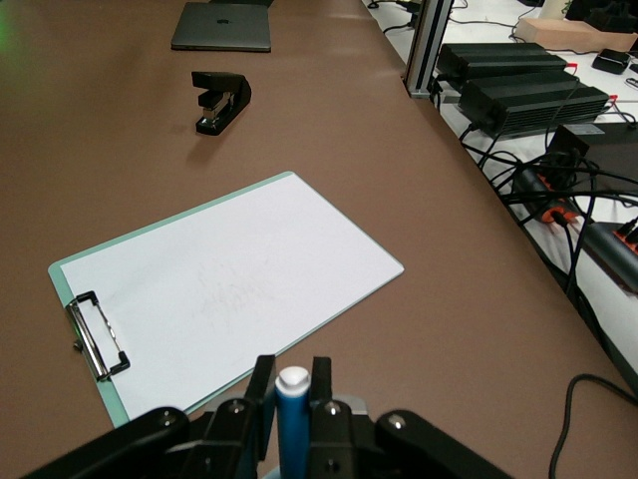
Tell me the distance between the camera and the marker at (293, 424). Use centimetres.
about 14.3cm

The point at (377, 150) and the point at (553, 381): which is further from the camera?
the point at (377, 150)

What's the 3D distance the marker at (293, 424) to the point at (217, 266) in centimetres?
about 28.7cm

Depth estimate for the point at (128, 41), please. Use centimetres.
about 82.8cm

Which is nearer in depth, the point at (217, 266) or the point at (193, 95)?
the point at (217, 266)

Tell me the distance from the viewpoint to the point at (409, 102). Use centimetres.
about 73.0cm

